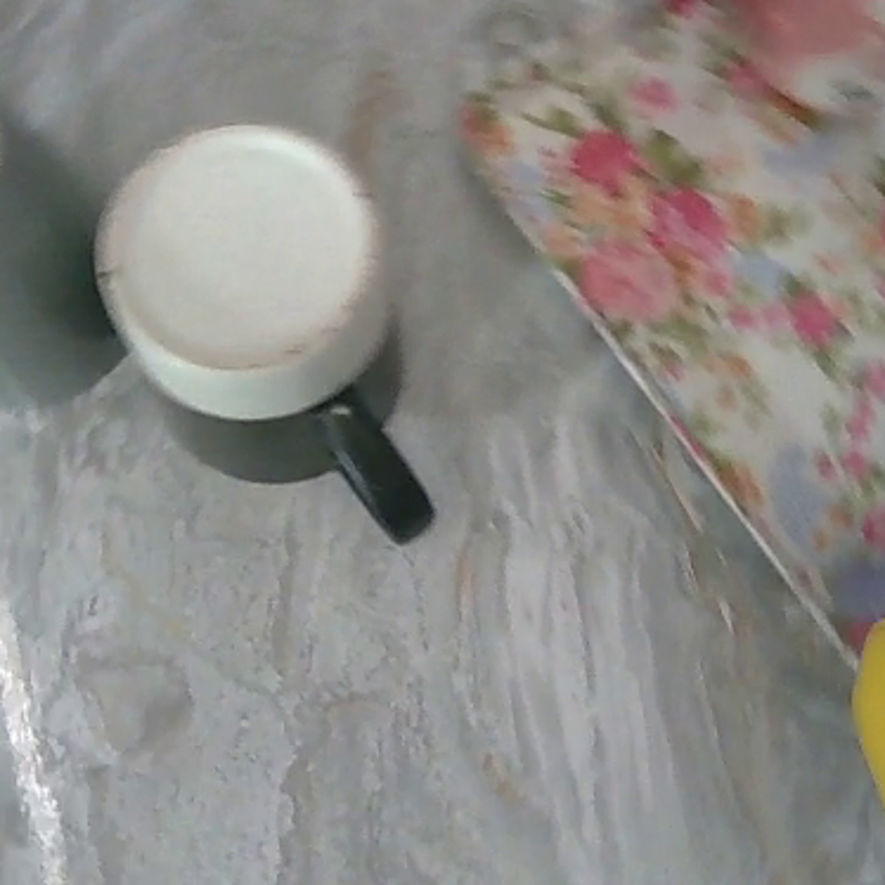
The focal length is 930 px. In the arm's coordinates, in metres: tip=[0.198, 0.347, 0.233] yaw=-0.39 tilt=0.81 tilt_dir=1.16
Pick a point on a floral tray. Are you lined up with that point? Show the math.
Floral tray: pixel (845, 377)
Going straight down, the gripper lands at: (392, 678)
Gap right in the picture ≈ 0.161 m
Gap up in the picture ≈ 0.094 m
Picture right, in the arm's axes = (cos(yaw), sin(yaw)) = (cos(-0.39), sin(-0.39)) = (0.925, -0.380)
Picture up, in the arm's axes = (-sin(yaw), cos(yaw)) = (0.380, 0.925)
Move = gap right × picture right + gap up × picture up = 0.161 × (0.925, -0.380) + 0.094 × (0.380, 0.925) = (0.185, 0.026) m
New position = tip + move = (0.198, 0.347) + (0.185, 0.026) = (0.383, 0.373) m
Distance to move = √(0.185² + 0.026²) = 0.187 m
Lined up (within 0.02 m)? 0.187 ≥ 0.02, so no
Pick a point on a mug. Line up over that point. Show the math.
Mug: pixel (240, 259)
Going straight down, the gripper lands at: (392, 678)
Gap right in the picture ≈ -0.035 m
Gap up in the picture ≈ 0.095 m
Picture right, in the arm's axes = (cos(yaw), sin(yaw)) = (cos(-0.39), sin(-0.39)) = (0.925, -0.380)
Picture up, in the arm's axes = (-sin(yaw), cos(yaw)) = (0.380, 0.925)
Move = gap right × picture right + gap up × picture up = -0.035 × (0.925, -0.380) + 0.095 × (0.380, 0.925) = (0.004, 0.101) m
New position = tip + move = (0.198, 0.347) + (0.004, 0.101) = (0.202, 0.448) m
Distance to move = √(0.004² + 0.101²) = 0.101 m
Lined up to begin with (within 0.02 m)? 0.101 ≥ 0.02, so no
